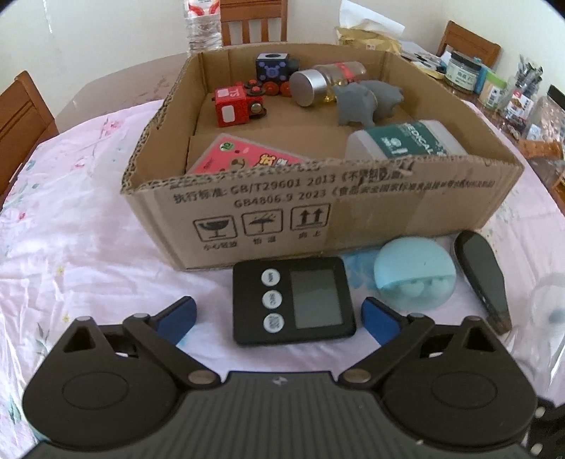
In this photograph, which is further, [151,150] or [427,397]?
[151,150]

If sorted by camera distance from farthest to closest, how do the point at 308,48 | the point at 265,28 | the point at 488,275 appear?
1. the point at 265,28
2. the point at 308,48
3. the point at 488,275

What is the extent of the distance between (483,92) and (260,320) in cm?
59.7

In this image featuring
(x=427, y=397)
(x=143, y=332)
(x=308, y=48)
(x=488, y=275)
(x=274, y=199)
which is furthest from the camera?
(x=308, y=48)

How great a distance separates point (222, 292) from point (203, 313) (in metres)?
0.017

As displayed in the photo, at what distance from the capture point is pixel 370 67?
0.281 meters

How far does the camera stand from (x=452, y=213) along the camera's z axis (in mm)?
148

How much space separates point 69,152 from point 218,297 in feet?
0.965

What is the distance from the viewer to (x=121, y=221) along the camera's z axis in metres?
0.183

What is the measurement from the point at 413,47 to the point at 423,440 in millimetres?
1469

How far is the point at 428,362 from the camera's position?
0.193ft

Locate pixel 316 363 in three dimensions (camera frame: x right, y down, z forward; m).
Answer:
(0.021, 0.069, 0.133)

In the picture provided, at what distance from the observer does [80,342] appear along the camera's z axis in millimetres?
69

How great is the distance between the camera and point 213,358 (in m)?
0.133

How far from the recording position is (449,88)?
1.283 feet

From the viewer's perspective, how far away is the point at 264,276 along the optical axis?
15.1 centimetres

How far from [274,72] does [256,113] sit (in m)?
0.070

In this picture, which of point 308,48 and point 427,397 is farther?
point 308,48

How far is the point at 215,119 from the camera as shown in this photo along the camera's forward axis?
245mm

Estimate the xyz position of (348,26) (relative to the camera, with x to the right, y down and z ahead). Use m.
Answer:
(0.136, -0.416, 0.383)

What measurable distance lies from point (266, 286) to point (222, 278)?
32 millimetres

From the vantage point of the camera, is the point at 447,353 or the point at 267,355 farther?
the point at 267,355

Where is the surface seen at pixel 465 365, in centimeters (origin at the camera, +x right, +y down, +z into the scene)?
(5.2, 3.6, 5.3)
